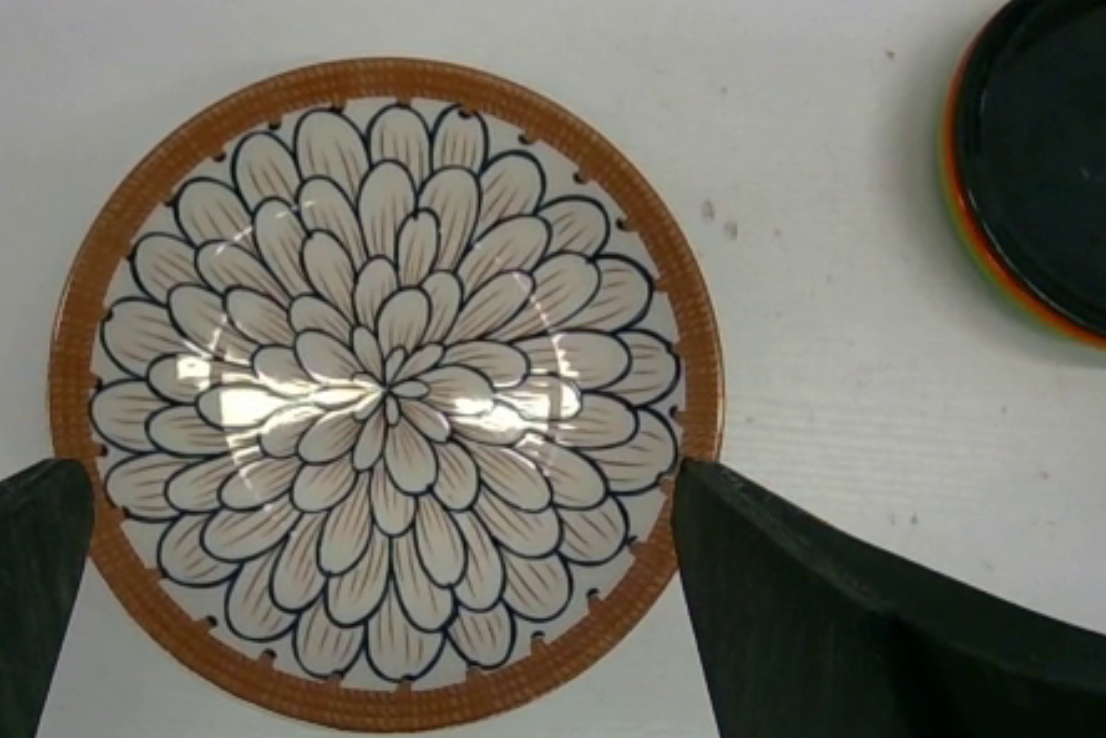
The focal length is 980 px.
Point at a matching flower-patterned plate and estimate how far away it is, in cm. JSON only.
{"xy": [384, 372], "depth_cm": 31.7}
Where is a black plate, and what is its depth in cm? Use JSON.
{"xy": [1082, 88], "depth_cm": 36.0}
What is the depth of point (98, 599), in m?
0.356
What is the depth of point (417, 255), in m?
0.321
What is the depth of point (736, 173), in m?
0.374
